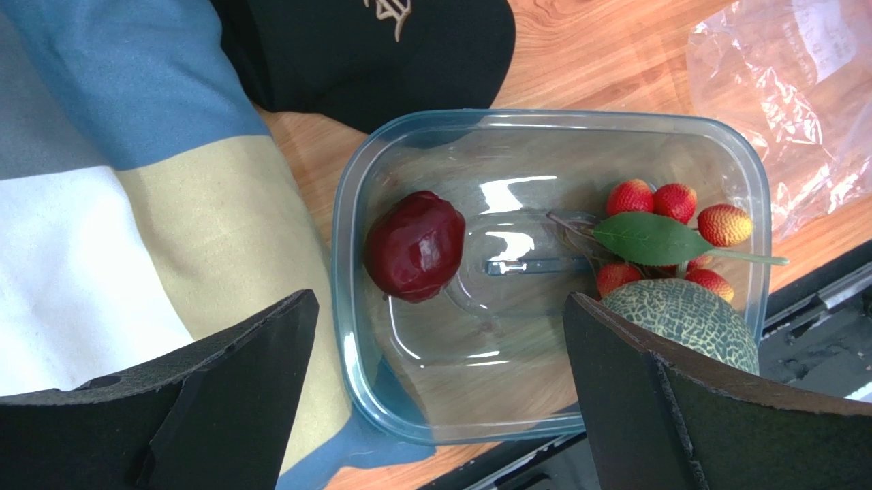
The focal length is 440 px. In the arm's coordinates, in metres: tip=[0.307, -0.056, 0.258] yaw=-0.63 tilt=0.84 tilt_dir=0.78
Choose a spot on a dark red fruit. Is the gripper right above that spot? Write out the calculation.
Dark red fruit: pixel (413, 247)
Where the gripper would land: (399, 262)
Error right in the image ≈ 0.010 m
Error up in the image ≈ 0.011 m
Image right, in the arm's axes = (cos(yaw), sin(yaw)) = (cos(-0.63), sin(-0.63)) = (0.808, -0.589)
Image up, in the arm's axes = (-sin(yaw), cos(yaw)) = (0.589, 0.808)
Move = error right · image right + error up · image up = 0.010 · (0.808, -0.589) + 0.011 · (0.589, 0.808) = (0.015, 0.003) m
Goal = tip + move = (0.307, -0.056) + (0.015, 0.003) = (0.322, -0.053) m
Distance to move = √(0.015² + 0.003²) = 0.015 m
Lined up (within 0.02 m)? 0.015 < 0.02, so yes
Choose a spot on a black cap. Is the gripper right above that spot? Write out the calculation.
Black cap: pixel (364, 62)
Where the gripper would land: (399, 262)
Error right in the image ≈ -0.026 m
Error up in the image ≈ 0.144 m
Image right, in the arm's axes = (cos(yaw), sin(yaw)) = (cos(-0.63), sin(-0.63)) = (0.808, -0.589)
Image up, in the arm's axes = (-sin(yaw), cos(yaw)) = (0.589, 0.808)
Move = error right · image right + error up · image up = -0.026 · (0.808, -0.589) + 0.144 · (0.589, 0.808) = (0.064, 0.132) m
Goal = tip + move = (0.307, -0.056) + (0.064, 0.132) = (0.371, 0.076) m
Distance to move = √(0.064² + 0.132²) = 0.147 m
Lined up (within 0.02 m)? 0.147 ≥ 0.02, so no
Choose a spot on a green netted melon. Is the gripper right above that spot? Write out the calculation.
Green netted melon: pixel (667, 305)
Where the gripper would land: (399, 262)
Error right in the image ≈ 0.176 m
Error up in the image ≈ -0.025 m
Image right, in the arm's axes = (cos(yaw), sin(yaw)) = (cos(-0.63), sin(-0.63)) = (0.808, -0.589)
Image up, in the arm's axes = (-sin(yaw), cos(yaw)) = (0.589, 0.808)
Move = error right · image right + error up · image up = 0.176 · (0.808, -0.589) + (-0.025) · (0.589, 0.808) = (0.127, -0.124) m
Goal = tip + move = (0.307, -0.056) + (0.127, -0.124) = (0.434, -0.180) m
Distance to move = √(0.127² + (-0.124)²) = 0.177 m
Lined up (within 0.02 m)? 0.177 ≥ 0.02, so no
